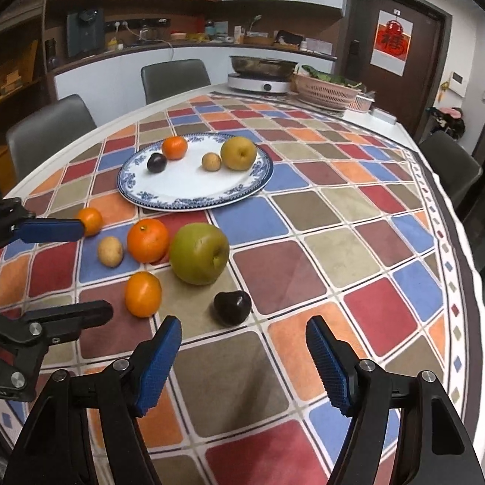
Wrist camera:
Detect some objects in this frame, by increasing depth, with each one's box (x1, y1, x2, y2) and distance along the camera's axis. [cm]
1. dark cherry: [213, 291, 252, 326]; 15.9 cm
2. green apple: [169, 223, 229, 285]; 16.3 cm
3. blue and white plate: [117, 133, 273, 212]; 27.6 cm
4. green apple: [220, 136, 257, 171]; 27.7 cm
5. dark cherry: [147, 153, 168, 173]; 28.0 cm
6. pink plastic basket: [295, 74, 360, 110]; 57.4 cm
7. white portable stove: [228, 73, 290, 94]; 64.4 cm
8. pink plastic basket: [348, 95, 373, 113]; 71.1 cm
9. gray chair: [141, 59, 211, 104]; 72.1 cm

